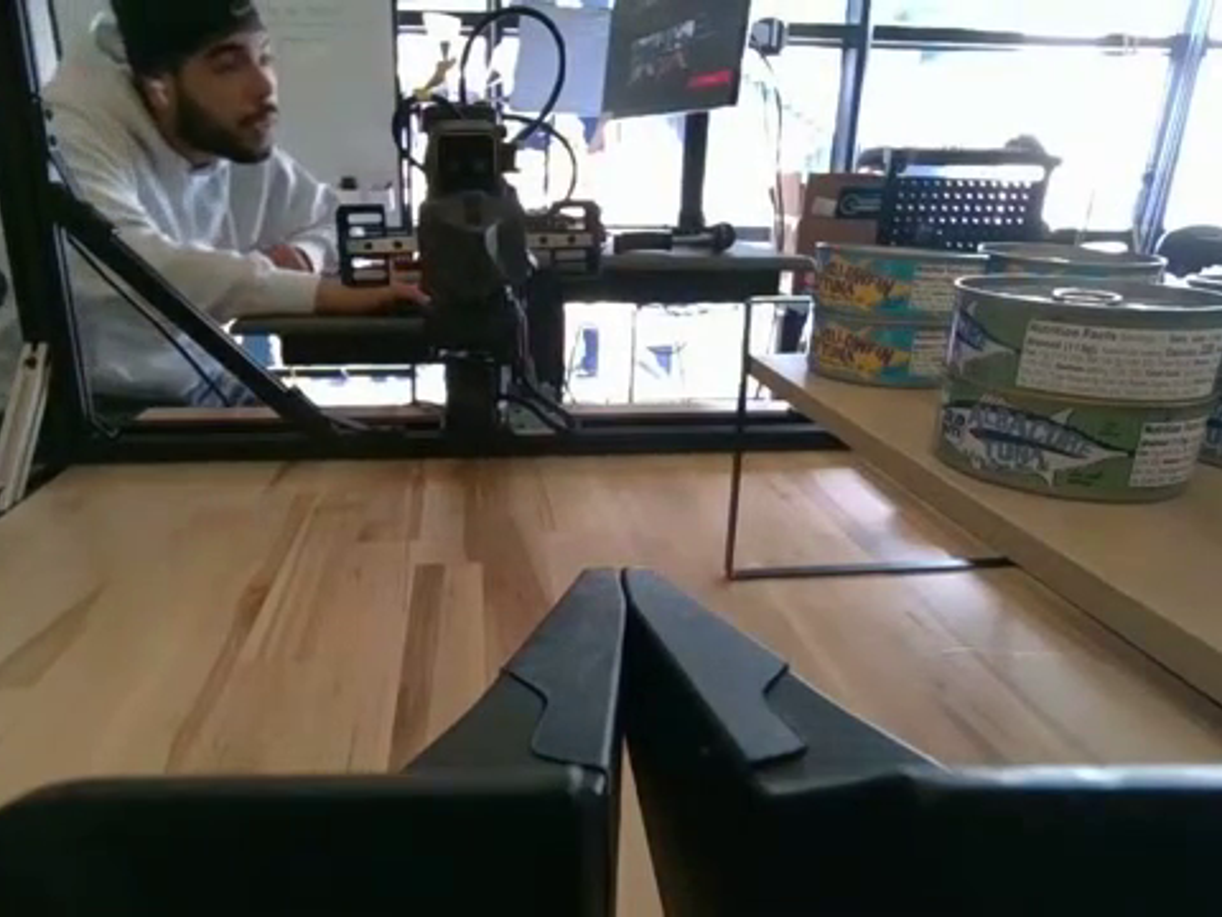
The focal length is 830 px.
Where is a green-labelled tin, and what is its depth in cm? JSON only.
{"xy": [1062, 447], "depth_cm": 27.0}
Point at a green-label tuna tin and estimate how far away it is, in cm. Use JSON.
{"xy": [1085, 340], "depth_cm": 25.8}
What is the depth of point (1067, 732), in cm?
39.3
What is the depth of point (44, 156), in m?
0.65
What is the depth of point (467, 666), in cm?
43.8
